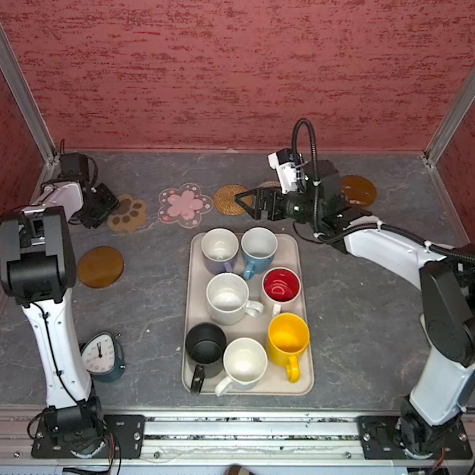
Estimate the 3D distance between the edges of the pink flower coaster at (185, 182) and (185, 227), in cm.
14.2
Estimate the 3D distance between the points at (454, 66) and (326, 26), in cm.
37.3
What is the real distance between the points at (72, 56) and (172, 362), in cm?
77.4
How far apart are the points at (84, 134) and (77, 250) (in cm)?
38.8
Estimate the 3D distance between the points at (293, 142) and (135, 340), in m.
0.546
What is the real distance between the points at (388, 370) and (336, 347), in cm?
11.2
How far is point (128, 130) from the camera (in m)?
1.221
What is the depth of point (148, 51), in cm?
100.2
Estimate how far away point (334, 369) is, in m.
0.843
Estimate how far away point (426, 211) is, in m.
1.102
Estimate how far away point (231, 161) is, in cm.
122.2
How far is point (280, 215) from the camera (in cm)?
83.1
